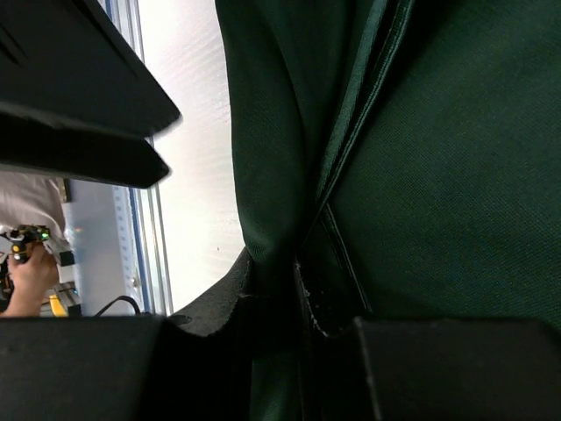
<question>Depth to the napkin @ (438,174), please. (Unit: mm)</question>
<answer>approx. 98 mm</answer>
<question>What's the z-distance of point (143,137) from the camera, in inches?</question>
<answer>approx. 3.6 in</answer>
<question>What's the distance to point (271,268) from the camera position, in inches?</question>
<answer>approx. 4.8 in</answer>
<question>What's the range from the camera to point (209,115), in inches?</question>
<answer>approx. 7.9 in</answer>
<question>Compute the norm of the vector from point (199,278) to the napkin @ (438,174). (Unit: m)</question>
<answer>approx. 0.186 m</answer>
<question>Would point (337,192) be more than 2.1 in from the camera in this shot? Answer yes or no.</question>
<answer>yes</answer>
